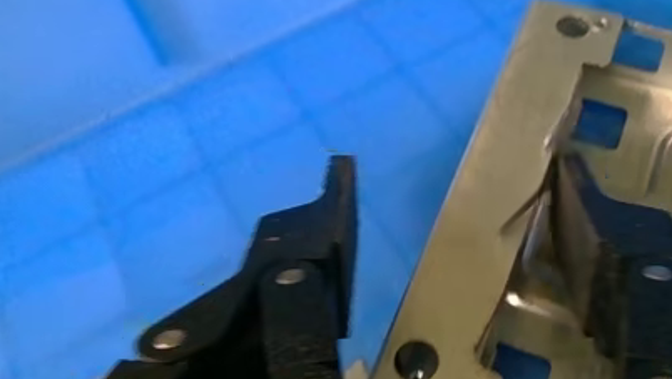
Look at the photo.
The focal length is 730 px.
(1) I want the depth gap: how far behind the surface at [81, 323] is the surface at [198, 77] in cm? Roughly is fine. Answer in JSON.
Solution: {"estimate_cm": 6}
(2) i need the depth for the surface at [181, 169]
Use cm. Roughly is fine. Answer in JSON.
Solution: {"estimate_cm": 27}
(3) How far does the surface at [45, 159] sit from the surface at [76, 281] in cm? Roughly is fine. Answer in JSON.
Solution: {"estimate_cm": 6}
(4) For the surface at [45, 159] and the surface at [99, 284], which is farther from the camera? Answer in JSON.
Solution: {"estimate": "surface at [45, 159]"}
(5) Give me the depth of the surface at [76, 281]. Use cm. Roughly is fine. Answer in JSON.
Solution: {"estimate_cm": 25}
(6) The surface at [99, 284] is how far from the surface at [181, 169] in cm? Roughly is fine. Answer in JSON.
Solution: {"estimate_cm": 5}
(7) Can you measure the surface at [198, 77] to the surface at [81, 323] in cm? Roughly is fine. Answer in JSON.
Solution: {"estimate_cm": 11}
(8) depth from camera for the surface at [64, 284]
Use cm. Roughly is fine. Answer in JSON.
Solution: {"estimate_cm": 25}
